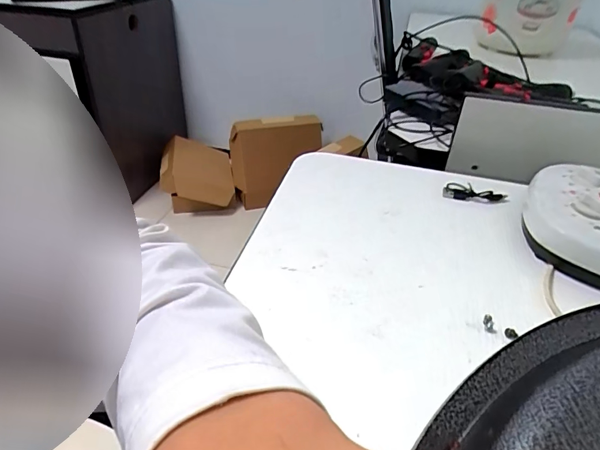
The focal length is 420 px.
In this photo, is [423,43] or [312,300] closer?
[312,300]

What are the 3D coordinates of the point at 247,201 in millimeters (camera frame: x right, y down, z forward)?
(-202, -92, 1618)

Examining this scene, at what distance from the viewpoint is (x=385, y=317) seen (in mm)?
343

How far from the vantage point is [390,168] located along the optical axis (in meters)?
0.543

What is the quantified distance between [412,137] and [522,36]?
0.614 m

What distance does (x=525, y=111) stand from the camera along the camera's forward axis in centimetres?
54.4

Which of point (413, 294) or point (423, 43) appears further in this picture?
point (423, 43)

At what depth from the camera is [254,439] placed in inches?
3.88

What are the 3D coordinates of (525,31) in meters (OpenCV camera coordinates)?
(0.547, -0.469, 1.024)

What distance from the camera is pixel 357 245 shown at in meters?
0.410

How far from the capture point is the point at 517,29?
1019 mm

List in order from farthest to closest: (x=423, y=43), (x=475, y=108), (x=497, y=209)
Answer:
(x=423, y=43) → (x=475, y=108) → (x=497, y=209)

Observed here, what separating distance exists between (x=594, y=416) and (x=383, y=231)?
0.321 m

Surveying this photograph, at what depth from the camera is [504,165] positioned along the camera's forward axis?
0.582 m

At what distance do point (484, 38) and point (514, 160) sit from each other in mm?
642

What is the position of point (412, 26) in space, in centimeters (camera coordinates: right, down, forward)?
(36.6, -64.9, 138.1)

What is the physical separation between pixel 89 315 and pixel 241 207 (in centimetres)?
131.2

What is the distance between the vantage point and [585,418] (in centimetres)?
11.8

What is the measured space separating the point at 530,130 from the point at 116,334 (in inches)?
21.37

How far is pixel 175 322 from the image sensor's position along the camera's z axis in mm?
153

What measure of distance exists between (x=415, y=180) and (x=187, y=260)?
0.374 m

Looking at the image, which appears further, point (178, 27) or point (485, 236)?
point (178, 27)

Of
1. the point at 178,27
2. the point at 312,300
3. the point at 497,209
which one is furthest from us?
the point at 178,27
